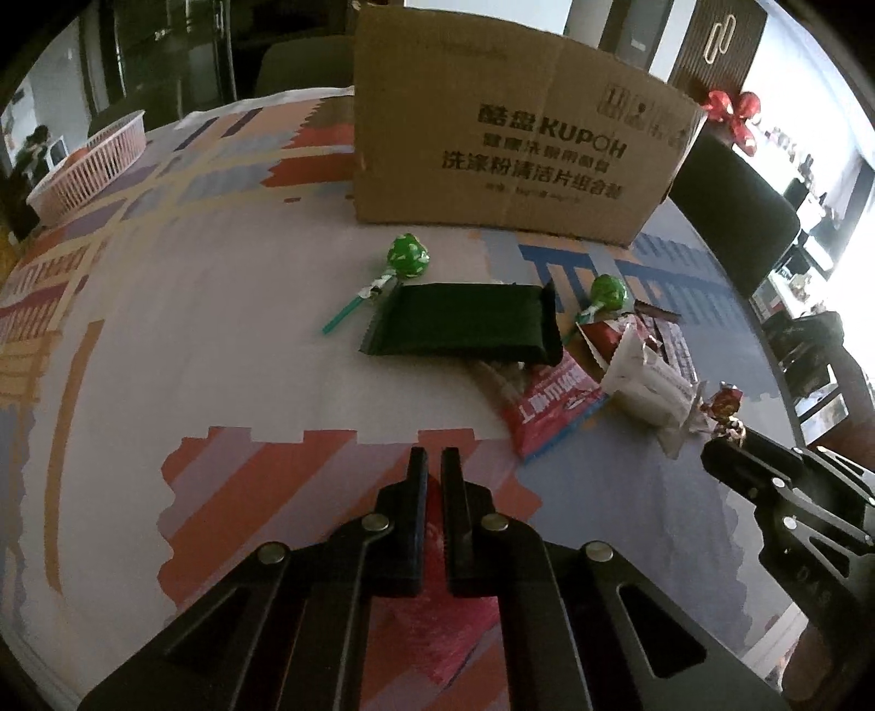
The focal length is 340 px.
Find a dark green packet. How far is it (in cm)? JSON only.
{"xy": [465, 326], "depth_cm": 15.2}
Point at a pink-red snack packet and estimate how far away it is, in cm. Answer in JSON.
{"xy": [454, 624], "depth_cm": 10.4}
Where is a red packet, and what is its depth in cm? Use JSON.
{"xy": [553, 408], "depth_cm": 14.8}
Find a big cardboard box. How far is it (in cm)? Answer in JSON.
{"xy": [509, 143], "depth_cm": 16.2}
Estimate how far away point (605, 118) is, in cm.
14.1
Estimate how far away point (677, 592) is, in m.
0.117
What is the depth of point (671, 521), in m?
0.138
